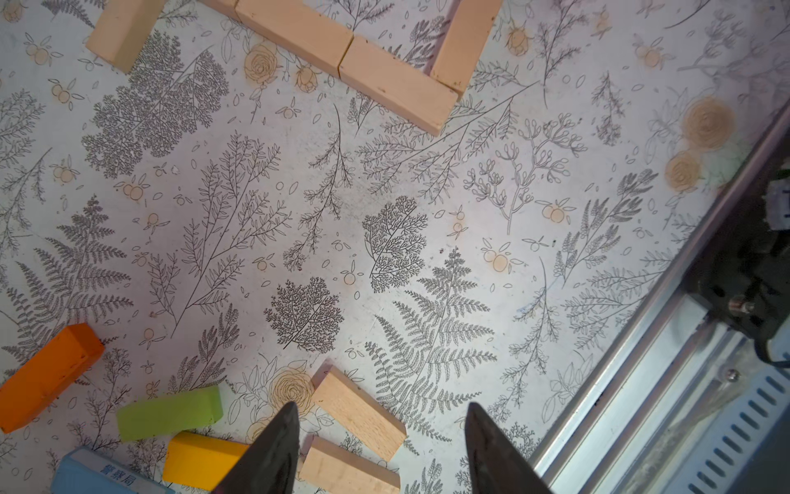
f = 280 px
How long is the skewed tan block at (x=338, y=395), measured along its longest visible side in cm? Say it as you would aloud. seven centimetres
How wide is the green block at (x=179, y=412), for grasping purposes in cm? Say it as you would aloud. three centimetres
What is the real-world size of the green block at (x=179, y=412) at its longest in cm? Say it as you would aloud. eight centimetres
